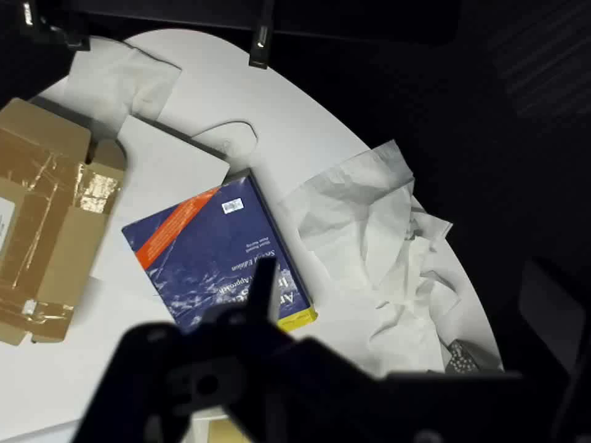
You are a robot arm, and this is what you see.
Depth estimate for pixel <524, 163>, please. 1.55 meters
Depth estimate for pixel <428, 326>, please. 0.72 meters
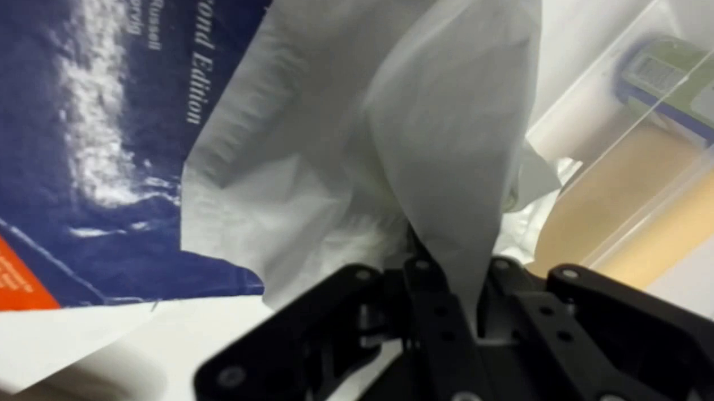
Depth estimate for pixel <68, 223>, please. 0.17 meters
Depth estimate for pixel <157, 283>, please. 0.20 meters
